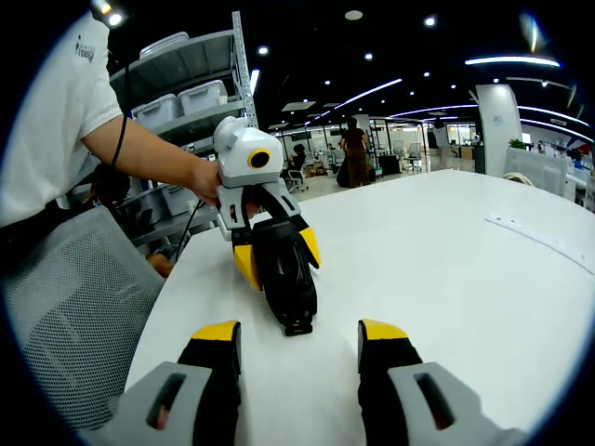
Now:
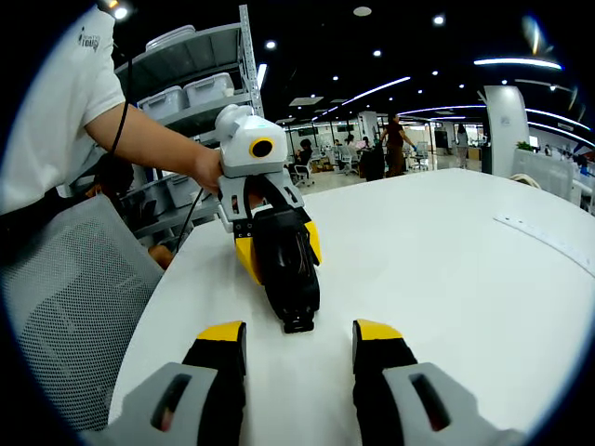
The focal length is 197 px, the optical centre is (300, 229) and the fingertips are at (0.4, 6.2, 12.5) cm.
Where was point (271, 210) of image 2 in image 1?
[269, 221]
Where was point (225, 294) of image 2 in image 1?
[225, 300]
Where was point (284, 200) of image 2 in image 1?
[282, 208]
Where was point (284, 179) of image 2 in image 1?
[281, 188]
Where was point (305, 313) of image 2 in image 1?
[304, 317]
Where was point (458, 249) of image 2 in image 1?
[451, 251]
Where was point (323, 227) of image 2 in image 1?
[321, 232]
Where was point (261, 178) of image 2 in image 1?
[259, 188]
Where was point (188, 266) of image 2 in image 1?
[188, 274]
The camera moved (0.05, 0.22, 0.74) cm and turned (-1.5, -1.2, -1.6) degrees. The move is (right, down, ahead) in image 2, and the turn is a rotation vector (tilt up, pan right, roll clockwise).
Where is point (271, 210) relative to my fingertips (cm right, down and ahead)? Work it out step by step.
Same point in image 1: (269, 221)
Lens distortion: small
Corrected for the turn = (269, 221) rotated by (1.5, 1.2, 1.6) degrees = (273, 215)
Disparity in y = 215 - 210 = 5 px, too small to triangulate
Estimated depth ≈ 17.3 cm
Right of the camera = (x - centre x) * depth / focal length = (271 - 300) * 17.3 / 197 = -2.5 cm
Down from the camera = (y - centre y) * depth / focal length = (210 - 229) * 17.3 / 197 = -1.7 cm
Offset = (right, down, depth) - fingertips = (-2.5, -1.7, 17.3) - (0.4, 6.2, 12.5) = (-2.9, -7.9, 4.8) cm
Between the fingers? no
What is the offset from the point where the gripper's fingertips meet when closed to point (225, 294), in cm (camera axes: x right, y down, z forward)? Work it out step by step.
Same point in image 1: (225, 300)
Lens distortion: small
Corrected for the turn = (225, 300) rotated by (1.5, 1.2, 1.6) degrees = (228, 292)
Disparity in x = 228 - 225 = 3 px, too small to triangulate
Estimated depth ≈ 20.7 cm
Right of the camera ≈ -8.6 cm
Down from the camera ≈ 7.4 cm
Offset = (right, down, depth) - fingertips = (-8.6, 7.4, 20.7) - (0.4, 6.2, 12.5) = (-9.0, 1.2, 8.2) cm
Between the fingers? no
